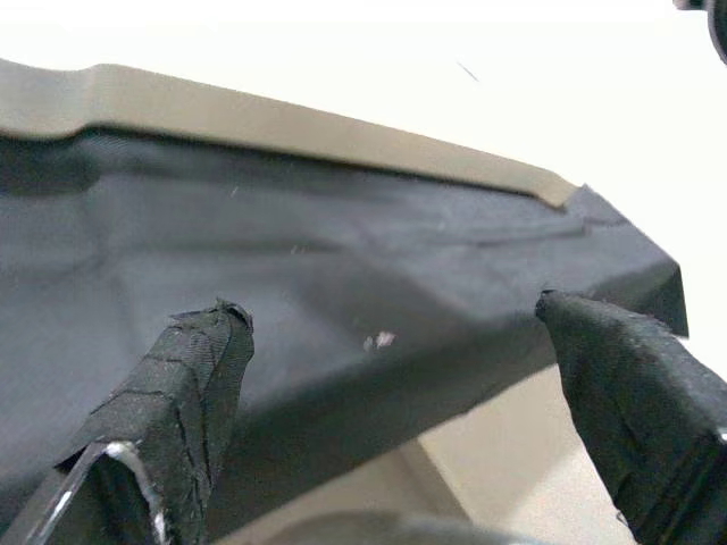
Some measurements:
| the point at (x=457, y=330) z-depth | 26.7 cm |
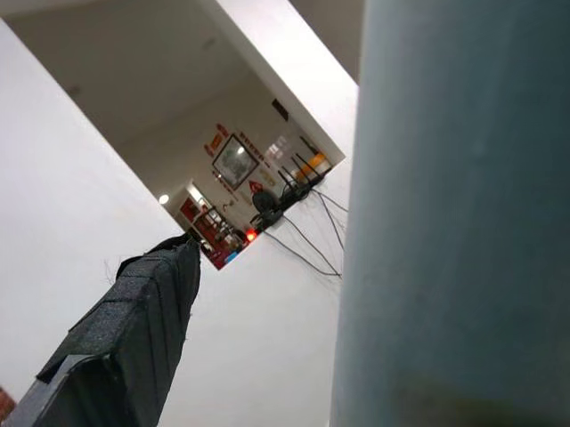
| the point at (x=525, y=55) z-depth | 7.6 cm |
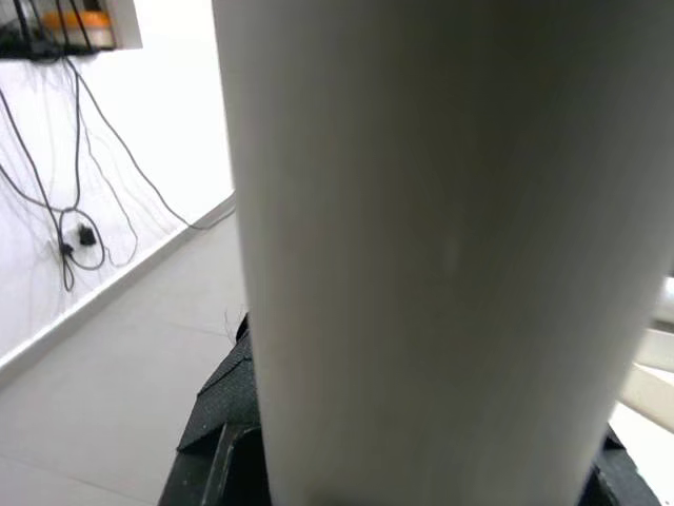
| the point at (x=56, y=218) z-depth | 130.0 cm |
